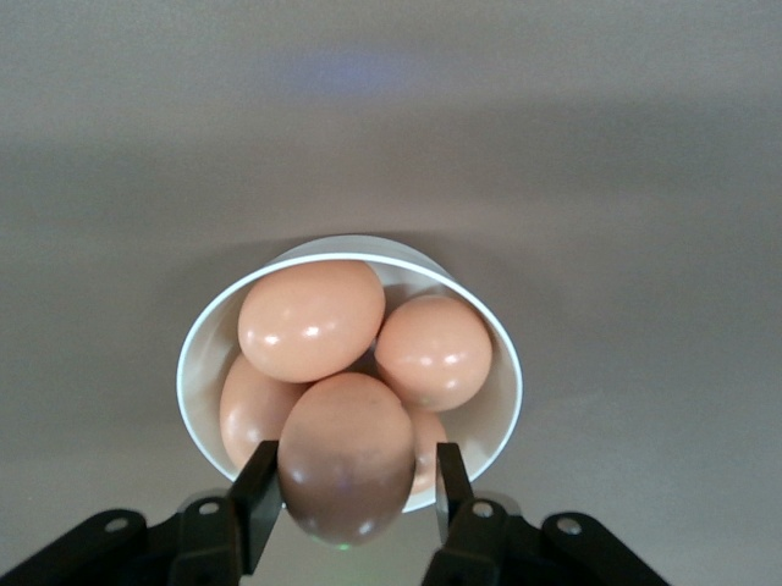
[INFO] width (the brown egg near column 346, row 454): 4 cm
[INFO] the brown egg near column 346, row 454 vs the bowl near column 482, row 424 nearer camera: the brown egg
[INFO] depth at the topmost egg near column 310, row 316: 15 cm
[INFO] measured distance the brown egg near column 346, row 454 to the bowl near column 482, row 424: 7 cm
